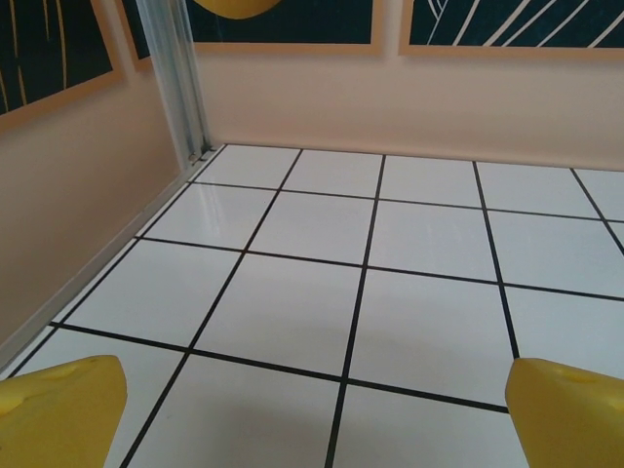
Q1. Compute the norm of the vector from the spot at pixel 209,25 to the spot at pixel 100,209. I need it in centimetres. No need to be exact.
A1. 25

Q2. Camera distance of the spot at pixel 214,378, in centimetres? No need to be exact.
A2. 23

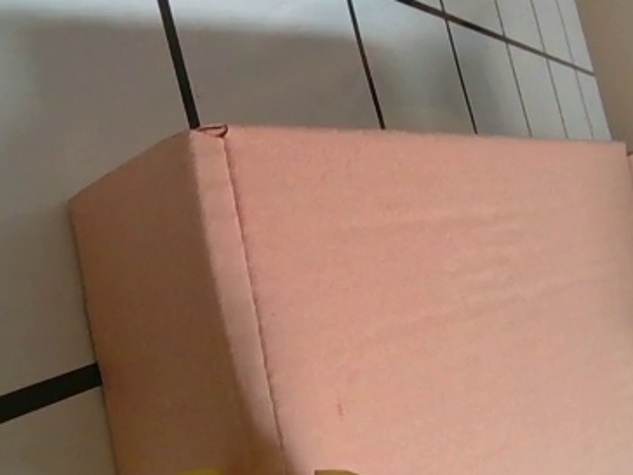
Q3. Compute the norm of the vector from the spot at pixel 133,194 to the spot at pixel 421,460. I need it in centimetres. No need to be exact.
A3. 6

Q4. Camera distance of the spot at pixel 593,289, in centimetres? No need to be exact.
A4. 17

